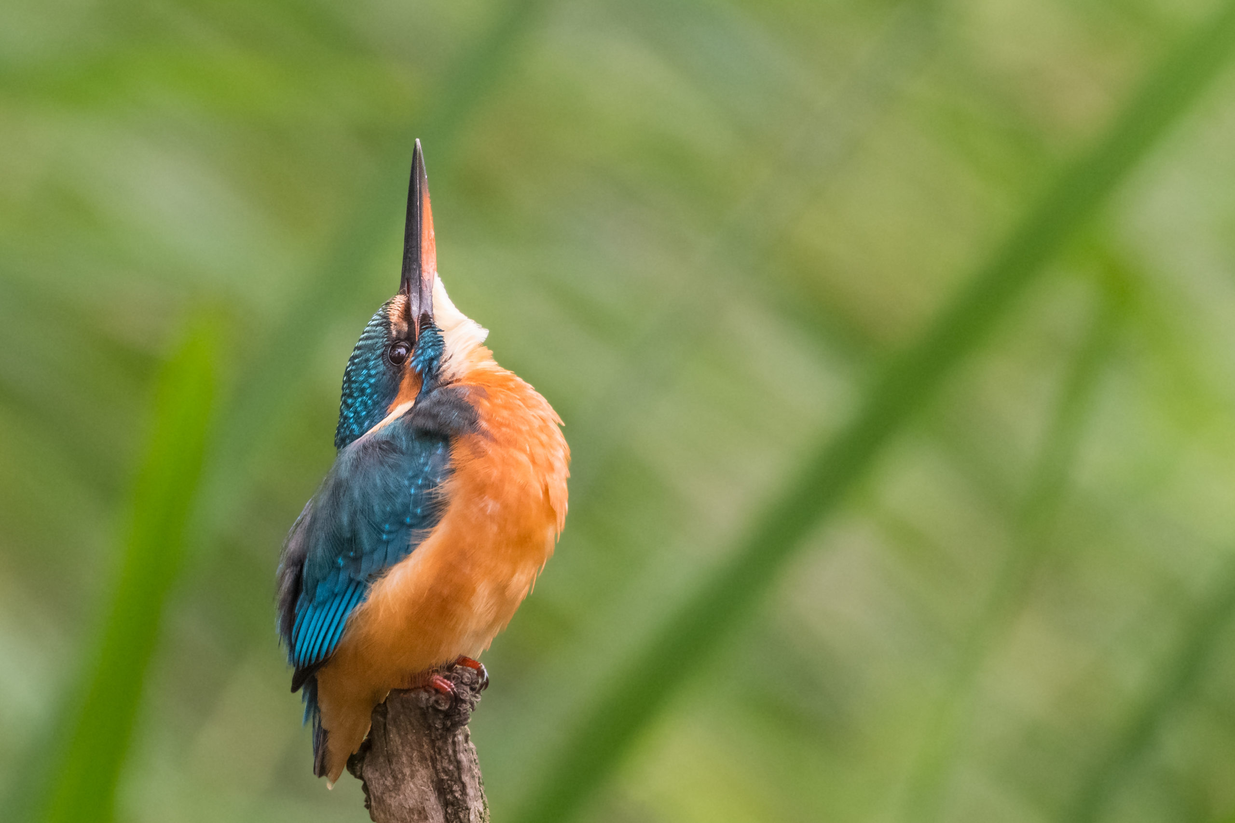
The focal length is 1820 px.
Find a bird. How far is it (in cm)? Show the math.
Location: (415, 510)
Edge pixels: (331, 786), (420, 149)
Size in pixels = sqrt((420 - 331)**2 + (786 - 149)**2) = 643 px
Real size ~ 15.0 cm
Depth = focal length * real size / size in pixels = 1820 * 15.0 / 643 = 42.5 cm
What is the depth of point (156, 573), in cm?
22.6
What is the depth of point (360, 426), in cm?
44.7
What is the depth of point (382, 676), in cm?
41.3
